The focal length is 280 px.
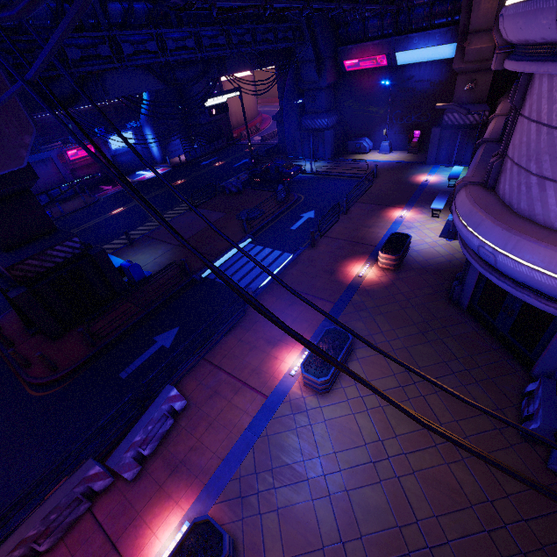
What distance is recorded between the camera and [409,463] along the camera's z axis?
7283 millimetres

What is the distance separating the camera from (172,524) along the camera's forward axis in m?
7.00

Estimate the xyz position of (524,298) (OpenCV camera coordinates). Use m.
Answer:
(6.14, 0.50, 7.04)

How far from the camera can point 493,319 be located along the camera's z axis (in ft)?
32.0

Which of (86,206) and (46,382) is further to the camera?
(86,206)

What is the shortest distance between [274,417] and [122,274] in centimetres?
1296

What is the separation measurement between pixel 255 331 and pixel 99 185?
34.0m

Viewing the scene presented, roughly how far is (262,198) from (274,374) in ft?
54.0

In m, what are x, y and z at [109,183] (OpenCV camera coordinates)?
(-20.87, -11.68, 34.54)

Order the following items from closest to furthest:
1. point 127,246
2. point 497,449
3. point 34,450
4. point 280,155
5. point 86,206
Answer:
point 497,449
point 34,450
point 127,246
point 86,206
point 280,155

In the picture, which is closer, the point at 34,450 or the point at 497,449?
the point at 497,449

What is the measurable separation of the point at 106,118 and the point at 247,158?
115 ft

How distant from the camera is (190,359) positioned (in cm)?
1100

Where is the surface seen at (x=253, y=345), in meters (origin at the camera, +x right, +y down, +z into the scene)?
(-0.97, 2.63, 11.10)

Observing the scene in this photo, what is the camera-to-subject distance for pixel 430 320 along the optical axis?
1080 cm

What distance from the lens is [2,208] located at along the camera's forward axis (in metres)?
11.2

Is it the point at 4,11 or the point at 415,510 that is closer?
the point at 4,11

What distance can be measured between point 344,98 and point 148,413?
31137 millimetres

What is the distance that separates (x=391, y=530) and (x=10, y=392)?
14.2 meters

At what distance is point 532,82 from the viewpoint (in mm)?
6706

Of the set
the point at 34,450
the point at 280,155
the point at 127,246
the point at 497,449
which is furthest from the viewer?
the point at 280,155

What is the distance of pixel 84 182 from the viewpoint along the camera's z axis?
33.9 metres

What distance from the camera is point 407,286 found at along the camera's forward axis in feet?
40.9
